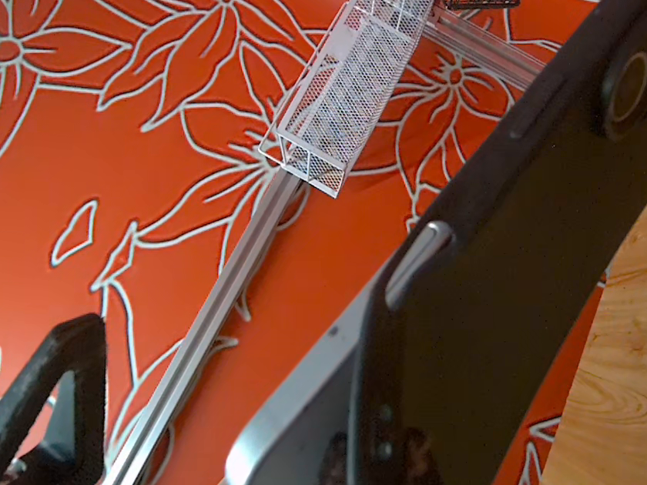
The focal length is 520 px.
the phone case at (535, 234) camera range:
11.9 cm
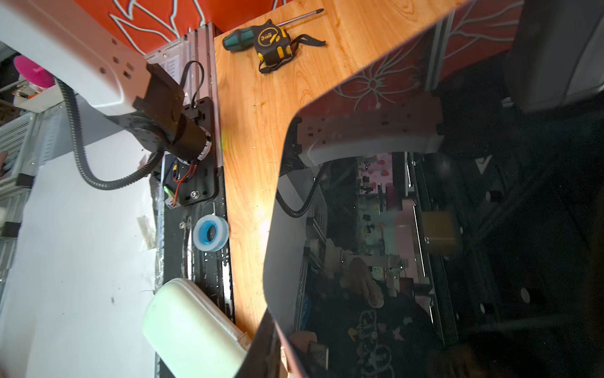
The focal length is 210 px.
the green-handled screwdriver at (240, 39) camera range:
42.0 cm
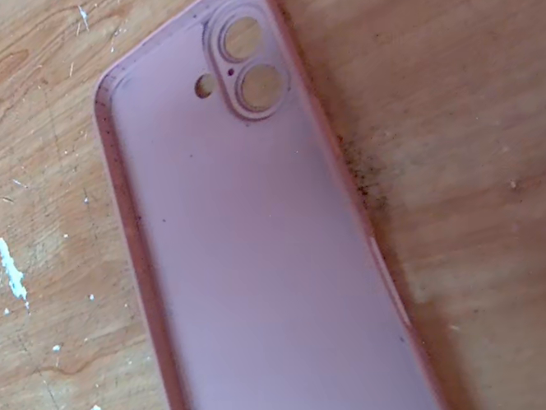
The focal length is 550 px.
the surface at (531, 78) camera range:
15.6 cm
